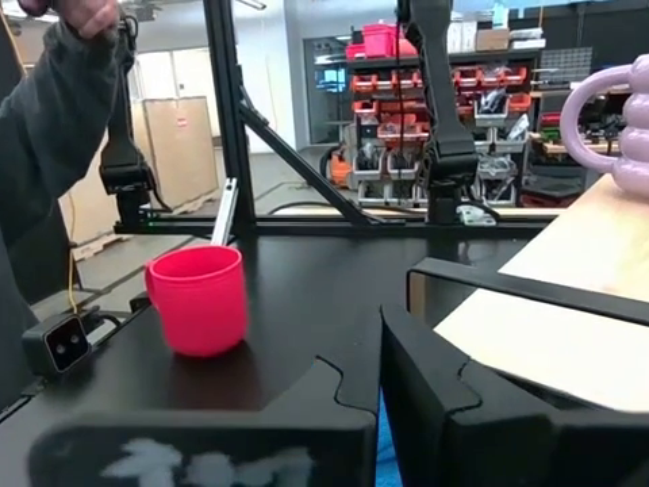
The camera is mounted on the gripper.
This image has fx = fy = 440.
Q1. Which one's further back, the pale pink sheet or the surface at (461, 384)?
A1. Not in view

Q2. For the log: distance between the surface at (62, 81) and the surface at (413, 390) (m)?
A2. 0.558

Q3. closest to cam between the surface at (252, 323) and the red mug?
A3. red mug

